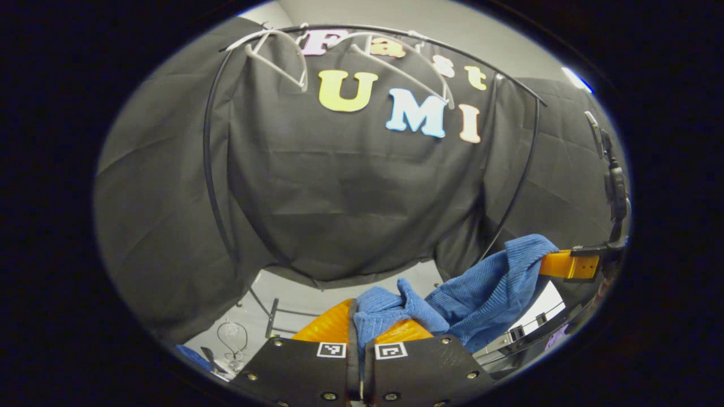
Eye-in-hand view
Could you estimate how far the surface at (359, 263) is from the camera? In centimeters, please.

113.8 centimeters

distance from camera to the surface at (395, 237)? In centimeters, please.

111.5 centimeters

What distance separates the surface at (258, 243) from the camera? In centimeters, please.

100.3 centimeters

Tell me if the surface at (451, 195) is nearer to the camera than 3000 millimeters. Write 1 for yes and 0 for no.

1

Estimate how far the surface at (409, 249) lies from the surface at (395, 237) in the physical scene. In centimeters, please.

20.0 centimeters

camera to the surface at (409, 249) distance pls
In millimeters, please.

1216 millimeters

